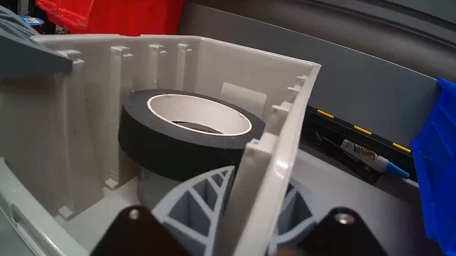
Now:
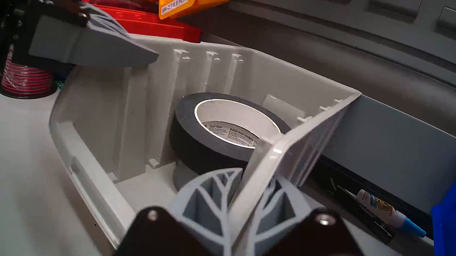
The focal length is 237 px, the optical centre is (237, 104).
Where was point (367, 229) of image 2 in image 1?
[352, 172]
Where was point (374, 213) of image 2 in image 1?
[358, 158]
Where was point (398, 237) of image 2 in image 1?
[382, 178]
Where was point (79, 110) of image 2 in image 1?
moved
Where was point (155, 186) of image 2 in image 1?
hidden
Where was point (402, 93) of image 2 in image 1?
[375, 42]
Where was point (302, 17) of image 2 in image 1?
out of view
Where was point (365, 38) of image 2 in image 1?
out of view
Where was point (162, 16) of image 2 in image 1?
out of view
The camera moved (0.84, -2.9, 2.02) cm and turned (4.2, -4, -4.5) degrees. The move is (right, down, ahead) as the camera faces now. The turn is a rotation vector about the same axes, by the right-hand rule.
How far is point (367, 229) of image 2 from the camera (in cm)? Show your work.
In image 1: (352, 172)
Lens distortion: too large to triangulate
Depth ≈ 28.3 cm
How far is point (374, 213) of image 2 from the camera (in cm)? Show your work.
In image 1: (358, 158)
Lens distortion: too large to triangulate
Depth ≈ 29.6 cm
